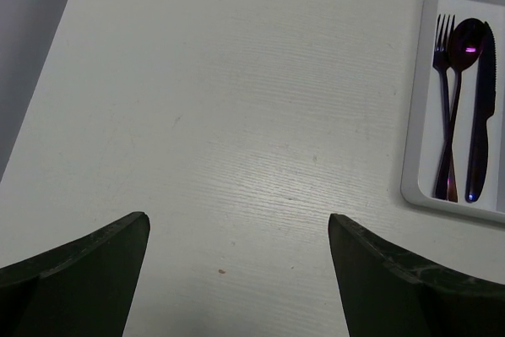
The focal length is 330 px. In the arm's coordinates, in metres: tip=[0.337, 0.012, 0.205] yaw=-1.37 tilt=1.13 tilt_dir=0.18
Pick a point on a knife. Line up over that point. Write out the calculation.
Knife: pixel (485, 100)
Where the gripper would land: (236, 246)
Offset right in the picture ≈ 0.272 m
Offset up in the picture ≈ 0.160 m
Picture right, in the arm's axes = (cos(yaw), sin(yaw)) = (cos(-1.37), sin(-1.37)) = (0.199, -0.980)
Picture up, in the arm's axes = (-sin(yaw), cos(yaw)) = (0.980, 0.199)
Move = offset right × picture right + offset up × picture up = 0.272 × (0.199, -0.980) + 0.160 × (0.980, 0.199) = (0.211, -0.235) m
Goal = tip + move = (0.337, 0.012) + (0.211, -0.235) = (0.548, -0.223) m
Distance to move = √(0.211² + (-0.235)²) = 0.316 m
Lined up already (within 0.02 m)? 0.316 ≥ 0.02, so no
